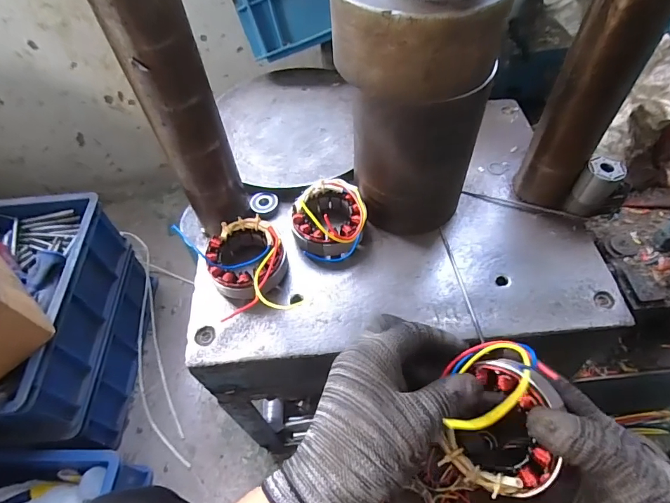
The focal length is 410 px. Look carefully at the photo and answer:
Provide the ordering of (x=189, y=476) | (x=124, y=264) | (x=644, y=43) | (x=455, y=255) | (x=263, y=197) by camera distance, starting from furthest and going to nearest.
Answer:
(x=124, y=264)
(x=189, y=476)
(x=263, y=197)
(x=455, y=255)
(x=644, y=43)

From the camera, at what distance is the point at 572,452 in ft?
0.767

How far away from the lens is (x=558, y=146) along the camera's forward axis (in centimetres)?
44.6

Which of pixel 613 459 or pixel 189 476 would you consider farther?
pixel 189 476

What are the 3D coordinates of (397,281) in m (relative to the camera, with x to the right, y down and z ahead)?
(0.070, 0.033, 0.460)

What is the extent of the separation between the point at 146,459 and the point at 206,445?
0.368 ft

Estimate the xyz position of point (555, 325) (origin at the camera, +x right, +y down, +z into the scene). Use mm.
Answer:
(224, 75, 419)

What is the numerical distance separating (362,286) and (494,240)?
0.168 metres

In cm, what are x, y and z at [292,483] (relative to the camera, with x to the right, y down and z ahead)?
(-2.6, 14.1, 25.1)

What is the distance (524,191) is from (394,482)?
0.392 m

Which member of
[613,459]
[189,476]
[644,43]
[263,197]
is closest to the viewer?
[613,459]

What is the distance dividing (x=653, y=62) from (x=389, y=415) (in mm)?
682

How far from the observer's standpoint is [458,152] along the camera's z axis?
41.6 centimetres

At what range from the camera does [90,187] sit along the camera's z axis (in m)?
1.168

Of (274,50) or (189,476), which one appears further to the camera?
(189,476)

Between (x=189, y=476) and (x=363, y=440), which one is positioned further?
(x=189, y=476)

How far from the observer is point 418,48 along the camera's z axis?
1.010 ft

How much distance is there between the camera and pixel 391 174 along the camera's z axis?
1.382ft

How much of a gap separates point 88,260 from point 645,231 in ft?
2.960

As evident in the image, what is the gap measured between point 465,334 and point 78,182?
1.161m

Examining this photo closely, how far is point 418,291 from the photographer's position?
45.0 cm

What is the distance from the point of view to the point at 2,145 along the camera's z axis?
106.5cm

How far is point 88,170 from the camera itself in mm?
1137
